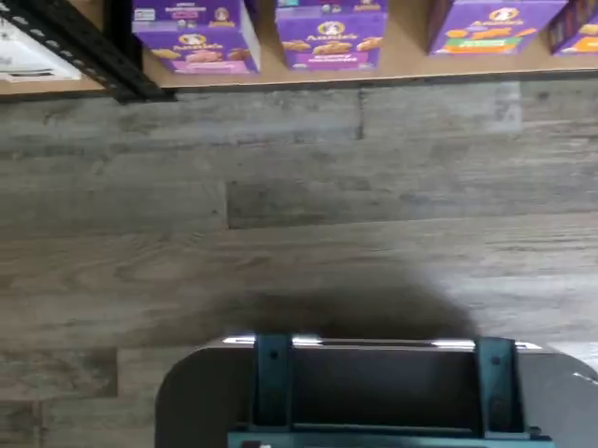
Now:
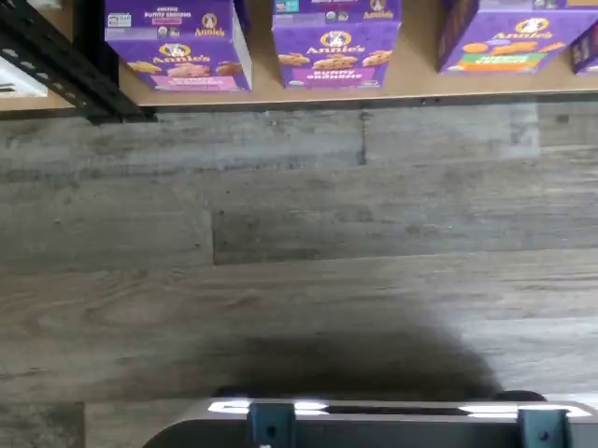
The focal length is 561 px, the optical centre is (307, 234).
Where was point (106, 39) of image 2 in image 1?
[134, 31]
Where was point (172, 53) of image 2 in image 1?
[190, 42]
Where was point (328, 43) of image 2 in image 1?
[325, 32]
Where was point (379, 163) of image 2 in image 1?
[376, 138]
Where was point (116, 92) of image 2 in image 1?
[141, 76]
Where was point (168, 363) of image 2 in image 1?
[189, 315]
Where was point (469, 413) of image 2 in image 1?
[438, 346]
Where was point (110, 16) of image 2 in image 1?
[137, 11]
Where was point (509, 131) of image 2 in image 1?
[494, 107]
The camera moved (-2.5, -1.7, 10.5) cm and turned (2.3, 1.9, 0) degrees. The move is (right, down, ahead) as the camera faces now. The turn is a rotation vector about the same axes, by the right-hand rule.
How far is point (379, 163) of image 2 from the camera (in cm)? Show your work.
Same point in image 1: (376, 138)
Lens distortion: small
With the camera's turn undone = (376, 138) rotated by (-2.3, -1.9, 0) degrees = (357, 161)
Parallax in x = 357 - 379 = -22 px
Pixels from centre = 357 - 307 = 50 px
Depth = (focal length · move right - pixels from centre · move ahead) / parallax = (561 · (-2.5) - 50 · 10.5) / (-22) = (-1402.5 - 525) / (-22) = -1927.5 / (-22) = 87.6 cm
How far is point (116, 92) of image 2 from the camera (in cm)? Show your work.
Same point in image 1: (141, 76)
Lens distortion: small
With the camera's turn undone = (141, 76) rotated by (-2.3, -1.9, 0) degrees = (122, 99)
Parallax in y = 99 - 92 = 7 px, too small to triangulate
Estimated depth ≈ 75.0 cm
